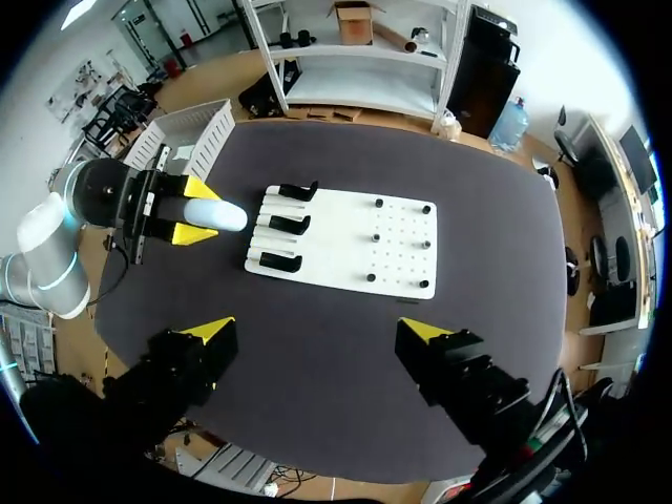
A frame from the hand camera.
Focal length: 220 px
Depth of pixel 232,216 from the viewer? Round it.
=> Close to 17 cm.
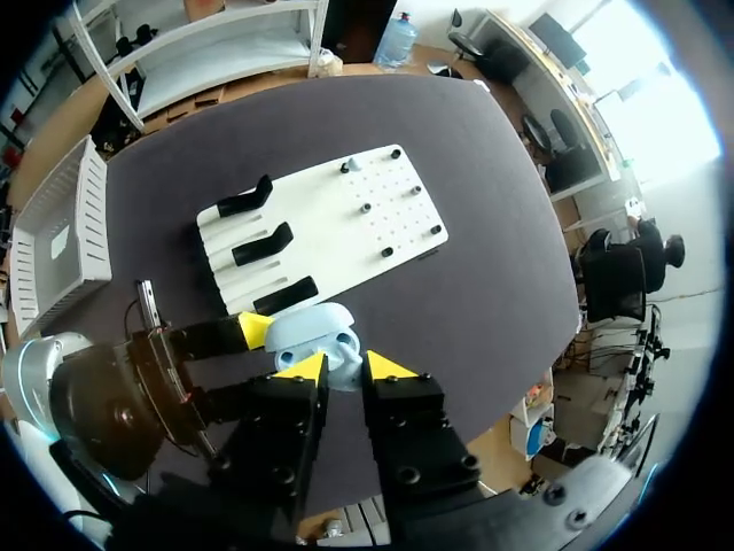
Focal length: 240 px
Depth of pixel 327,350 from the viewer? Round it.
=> Close to 13 cm.
